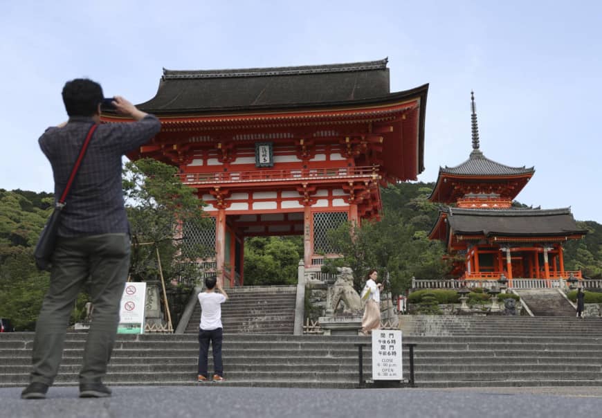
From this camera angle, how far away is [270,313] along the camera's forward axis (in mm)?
17250

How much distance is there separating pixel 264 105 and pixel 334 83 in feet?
20.4

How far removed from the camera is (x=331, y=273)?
19.2 meters

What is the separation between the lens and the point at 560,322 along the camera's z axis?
19297 millimetres

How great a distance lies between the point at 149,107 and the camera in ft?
79.3

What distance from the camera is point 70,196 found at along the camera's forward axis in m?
3.59

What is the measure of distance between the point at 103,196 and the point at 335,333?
10.0m

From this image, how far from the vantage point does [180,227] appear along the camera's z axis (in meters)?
21.0

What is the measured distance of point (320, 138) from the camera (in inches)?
894

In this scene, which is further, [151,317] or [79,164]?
[151,317]

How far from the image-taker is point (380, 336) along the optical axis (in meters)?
8.15

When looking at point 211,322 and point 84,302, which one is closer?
point 211,322

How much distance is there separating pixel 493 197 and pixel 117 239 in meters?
38.4

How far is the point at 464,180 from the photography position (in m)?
38.4

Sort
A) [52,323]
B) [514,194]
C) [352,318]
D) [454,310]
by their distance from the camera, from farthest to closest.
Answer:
[514,194], [454,310], [352,318], [52,323]

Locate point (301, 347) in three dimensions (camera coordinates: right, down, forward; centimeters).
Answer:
(1, 252, 1048)

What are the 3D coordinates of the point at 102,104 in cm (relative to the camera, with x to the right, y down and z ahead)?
(-132, -69, 385)

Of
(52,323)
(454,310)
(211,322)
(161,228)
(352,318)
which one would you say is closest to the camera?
(52,323)

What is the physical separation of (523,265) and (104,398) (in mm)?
34610

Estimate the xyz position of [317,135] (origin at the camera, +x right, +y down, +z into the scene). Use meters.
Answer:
(0.64, -2.89, 22.64)

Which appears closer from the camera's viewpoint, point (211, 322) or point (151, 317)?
point (211, 322)

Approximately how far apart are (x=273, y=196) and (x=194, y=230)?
11.0ft

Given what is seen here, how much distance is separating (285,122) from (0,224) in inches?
1205
